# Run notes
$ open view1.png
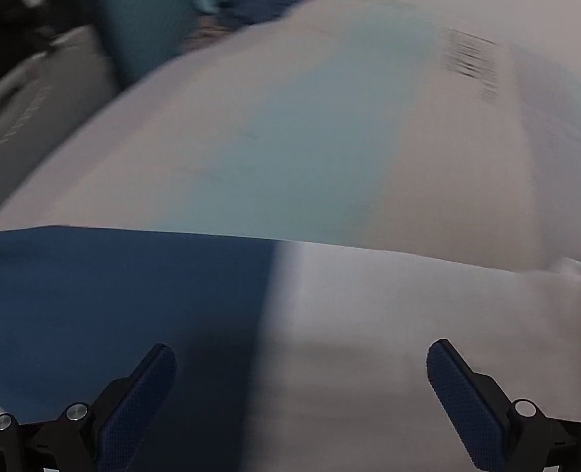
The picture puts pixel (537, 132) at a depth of 28.7 cm.
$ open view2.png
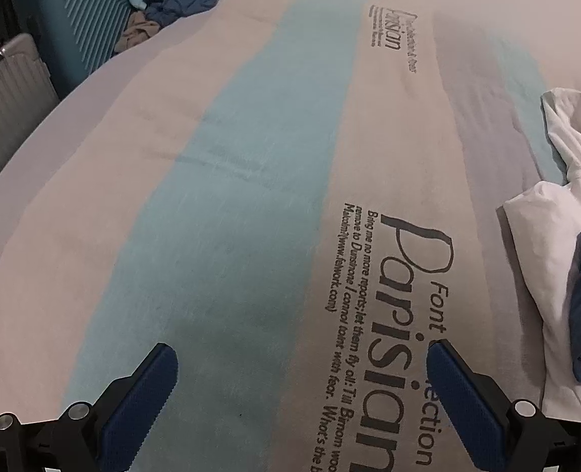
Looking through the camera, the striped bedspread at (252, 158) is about 27.1 cm away.
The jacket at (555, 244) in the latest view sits 19.1 cm from the camera.
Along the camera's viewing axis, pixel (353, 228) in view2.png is 23.3 cm out.
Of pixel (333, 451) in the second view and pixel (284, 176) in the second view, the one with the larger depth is pixel (284, 176) in the second view.
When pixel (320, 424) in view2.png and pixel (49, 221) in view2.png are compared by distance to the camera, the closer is pixel (320, 424) in view2.png.
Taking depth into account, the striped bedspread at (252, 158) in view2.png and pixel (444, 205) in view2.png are 17.6 cm apart.
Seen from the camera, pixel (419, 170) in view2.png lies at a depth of 27.7 cm.
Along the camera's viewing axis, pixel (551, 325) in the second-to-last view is 15.1 cm out.
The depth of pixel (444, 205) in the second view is 25.4 cm.
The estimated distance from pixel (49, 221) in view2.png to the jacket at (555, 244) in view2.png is 44.9 cm.
